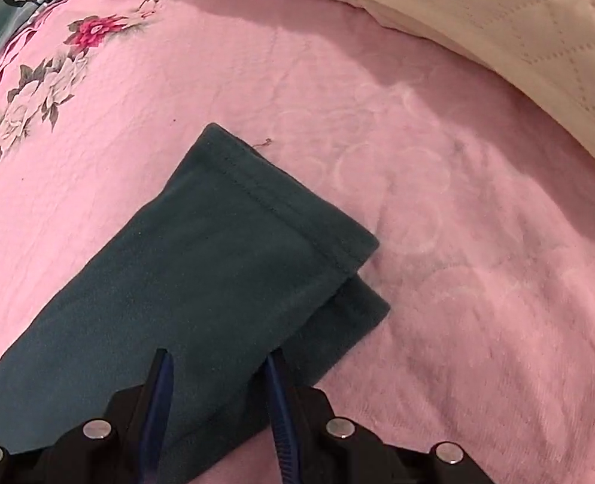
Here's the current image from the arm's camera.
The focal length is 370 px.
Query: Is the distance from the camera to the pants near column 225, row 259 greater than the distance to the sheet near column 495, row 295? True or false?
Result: True.
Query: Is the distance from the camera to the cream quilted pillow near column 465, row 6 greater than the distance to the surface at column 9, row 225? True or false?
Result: False.
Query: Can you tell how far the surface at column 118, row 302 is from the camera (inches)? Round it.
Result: About 6in.
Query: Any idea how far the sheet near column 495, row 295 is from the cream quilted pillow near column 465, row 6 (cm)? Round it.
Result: ~12cm
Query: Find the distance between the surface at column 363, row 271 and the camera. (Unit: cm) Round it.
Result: 12cm, roughly.
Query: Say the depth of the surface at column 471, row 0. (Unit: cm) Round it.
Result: The surface at column 471, row 0 sits about 12cm away.
